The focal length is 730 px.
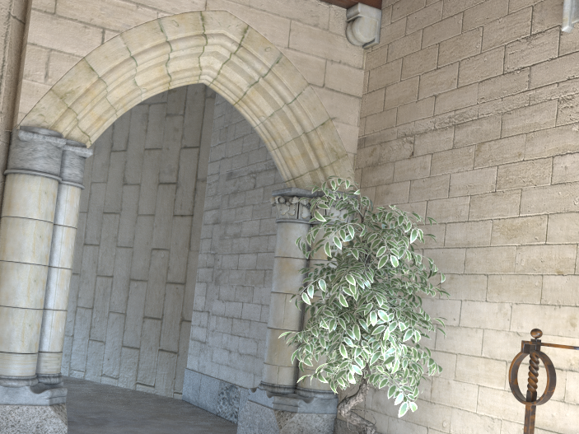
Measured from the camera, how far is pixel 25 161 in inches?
148

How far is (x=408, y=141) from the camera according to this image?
14.3ft

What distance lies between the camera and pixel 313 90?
15.4ft

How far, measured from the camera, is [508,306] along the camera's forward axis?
3.49 m

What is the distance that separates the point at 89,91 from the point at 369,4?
1.91m

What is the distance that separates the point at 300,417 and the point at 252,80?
211 centimetres

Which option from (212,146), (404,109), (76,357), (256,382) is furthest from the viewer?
(76,357)

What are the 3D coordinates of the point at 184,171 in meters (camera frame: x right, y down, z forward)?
(-1.04, -0.45, 7.20)

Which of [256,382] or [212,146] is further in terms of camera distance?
[212,146]

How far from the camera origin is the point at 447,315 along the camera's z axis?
3.85m

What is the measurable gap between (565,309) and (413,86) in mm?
1741

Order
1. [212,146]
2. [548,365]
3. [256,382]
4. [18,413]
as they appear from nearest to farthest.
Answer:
[548,365] → [18,413] → [256,382] → [212,146]

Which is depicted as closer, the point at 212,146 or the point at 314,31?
the point at 314,31

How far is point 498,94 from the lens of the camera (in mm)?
3783

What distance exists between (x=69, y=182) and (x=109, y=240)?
373 centimetres

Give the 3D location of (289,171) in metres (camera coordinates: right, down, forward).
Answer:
(0.00, -0.29, 4.80)

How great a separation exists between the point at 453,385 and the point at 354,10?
8.04ft

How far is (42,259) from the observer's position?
3765 millimetres

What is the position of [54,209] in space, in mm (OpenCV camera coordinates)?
(-1259, -40, 3870)

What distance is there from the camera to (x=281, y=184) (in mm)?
5685

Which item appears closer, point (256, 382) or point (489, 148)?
point (489, 148)

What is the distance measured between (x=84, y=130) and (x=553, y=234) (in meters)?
2.53

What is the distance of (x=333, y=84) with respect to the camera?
478 centimetres
